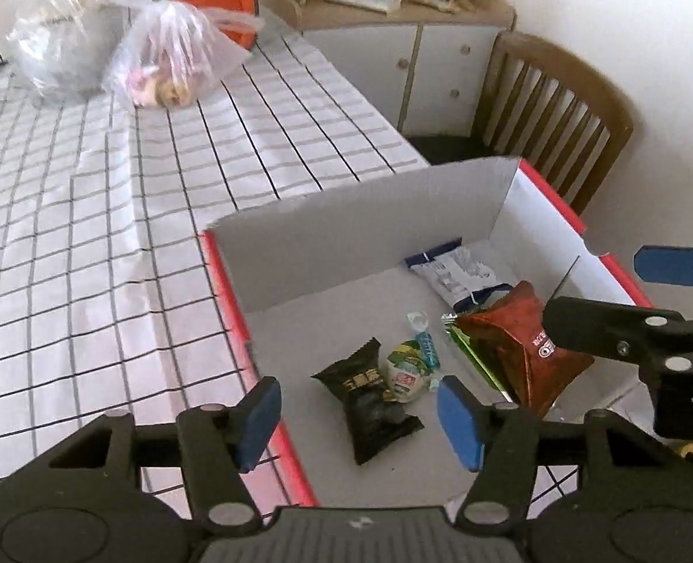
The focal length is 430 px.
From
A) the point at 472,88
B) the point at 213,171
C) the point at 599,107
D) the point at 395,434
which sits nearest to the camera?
the point at 395,434

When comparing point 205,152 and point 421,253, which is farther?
point 205,152

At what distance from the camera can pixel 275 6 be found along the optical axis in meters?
0.771

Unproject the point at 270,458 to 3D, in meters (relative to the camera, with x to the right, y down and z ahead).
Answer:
(-0.055, 0.126, 0.289)

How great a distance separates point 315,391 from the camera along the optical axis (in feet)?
1.062

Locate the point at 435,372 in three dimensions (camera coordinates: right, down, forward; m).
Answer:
(0.070, 0.072, 0.334)

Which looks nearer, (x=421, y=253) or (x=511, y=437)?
(x=511, y=437)

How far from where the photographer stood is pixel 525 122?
998 mm

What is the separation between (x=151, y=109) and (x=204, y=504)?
62.5cm

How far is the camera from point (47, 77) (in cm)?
51.4

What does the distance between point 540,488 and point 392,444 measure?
12.3cm

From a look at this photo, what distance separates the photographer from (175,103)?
55.2cm

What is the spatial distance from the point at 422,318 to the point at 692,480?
30.9 centimetres

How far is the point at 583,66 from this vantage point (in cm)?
78.5

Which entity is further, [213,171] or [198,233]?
[213,171]

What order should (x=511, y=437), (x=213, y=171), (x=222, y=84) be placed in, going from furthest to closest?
(x=222, y=84) → (x=213, y=171) → (x=511, y=437)

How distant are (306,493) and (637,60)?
98.3 cm

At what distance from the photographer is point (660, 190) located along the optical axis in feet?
2.460

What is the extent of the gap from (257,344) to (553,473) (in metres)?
0.259

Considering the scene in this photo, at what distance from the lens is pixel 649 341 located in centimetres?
9.8

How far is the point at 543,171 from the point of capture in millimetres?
989

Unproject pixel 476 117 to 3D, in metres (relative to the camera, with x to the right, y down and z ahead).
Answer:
(0.362, -0.462, 1.124)

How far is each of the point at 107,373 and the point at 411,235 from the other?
285 mm
